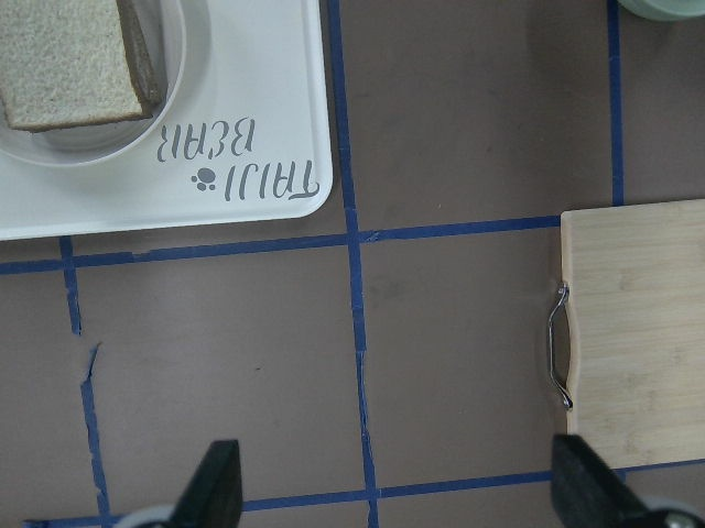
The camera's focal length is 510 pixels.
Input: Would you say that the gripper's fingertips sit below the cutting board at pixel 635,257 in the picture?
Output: Yes
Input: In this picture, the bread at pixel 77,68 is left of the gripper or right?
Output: Left
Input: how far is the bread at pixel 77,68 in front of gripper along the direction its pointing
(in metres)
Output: 0.243m
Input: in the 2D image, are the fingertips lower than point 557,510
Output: No
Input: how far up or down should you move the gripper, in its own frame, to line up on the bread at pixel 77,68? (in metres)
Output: Up 0.179m
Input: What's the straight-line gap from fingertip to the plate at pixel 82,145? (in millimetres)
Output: 386mm
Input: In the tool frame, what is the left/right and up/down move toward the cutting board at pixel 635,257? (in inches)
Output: Right 9.1in, then up 1.2in
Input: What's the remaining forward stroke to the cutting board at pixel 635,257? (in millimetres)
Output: 292mm
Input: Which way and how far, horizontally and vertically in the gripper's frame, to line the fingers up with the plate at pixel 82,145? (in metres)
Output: Left 0.238m, then up 0.126m
